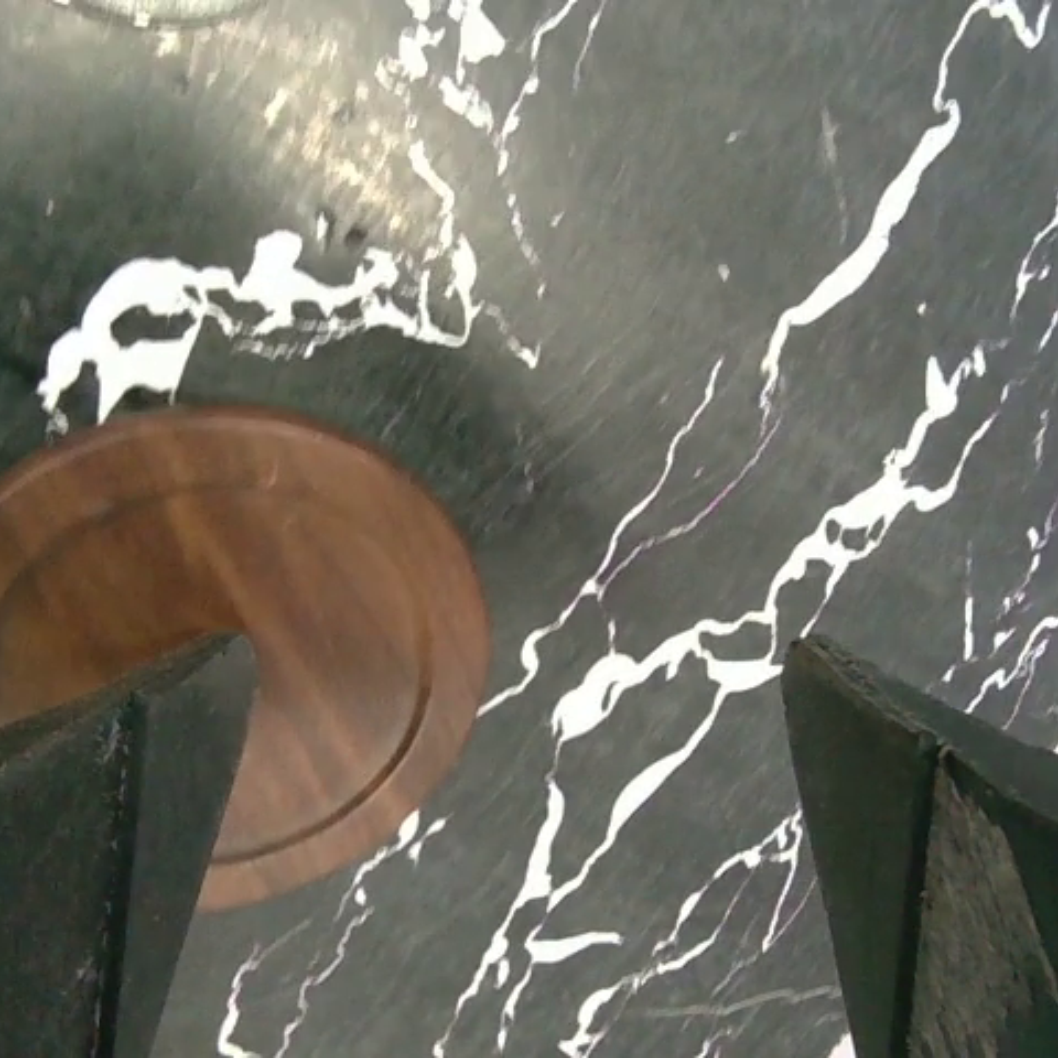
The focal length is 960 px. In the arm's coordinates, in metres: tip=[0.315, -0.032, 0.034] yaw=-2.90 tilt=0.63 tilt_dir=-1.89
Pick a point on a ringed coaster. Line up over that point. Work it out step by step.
Ringed coaster: pixel (192, 523)
Where the gripper would land: (472, 601)
Offset right in the image: about -0.043 m
Offset up in the image: about 0.020 m
Image right, in the arm's axes = (cos(yaw), sin(yaw)) = (cos(-2.90), sin(-2.90)) = (-0.971, -0.239)
Image up, in the arm's axes = (-sin(yaw), cos(yaw)) = (0.239, -0.971)
Move = offset right * image right + offset up * image up = -0.043 * (-0.971, -0.239) + 0.020 * (0.239, -0.971) = (0.047, -0.009) m
New position = tip + move = (0.315, -0.032) + (0.047, -0.009) = (0.362, -0.041) m
Length of the move = sqrt(0.047^2 + (-0.009)^2) = 0.048 m
Already lined up (within 0.02 m)? 0.048 >= 0.02, so no
